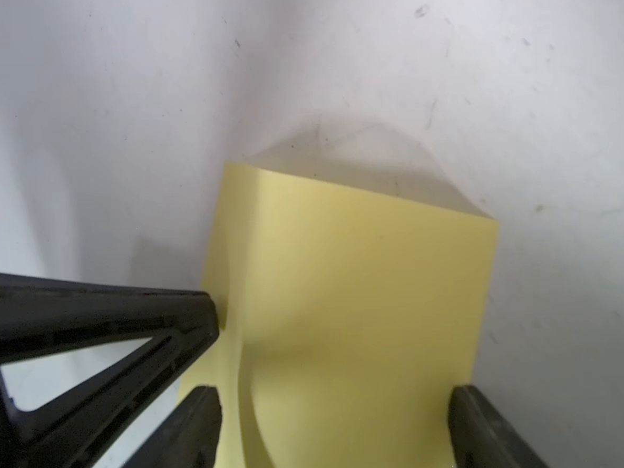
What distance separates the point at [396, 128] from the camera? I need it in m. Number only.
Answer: 0.100
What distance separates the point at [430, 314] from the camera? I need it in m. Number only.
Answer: 0.098
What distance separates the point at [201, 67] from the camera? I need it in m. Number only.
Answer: 0.135
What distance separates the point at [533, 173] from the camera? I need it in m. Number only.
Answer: 0.086
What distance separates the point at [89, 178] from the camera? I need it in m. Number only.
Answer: 0.167
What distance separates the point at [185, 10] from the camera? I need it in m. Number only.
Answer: 0.139
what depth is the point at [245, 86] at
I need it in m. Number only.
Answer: 0.125
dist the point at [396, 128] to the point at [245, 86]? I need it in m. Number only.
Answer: 0.058
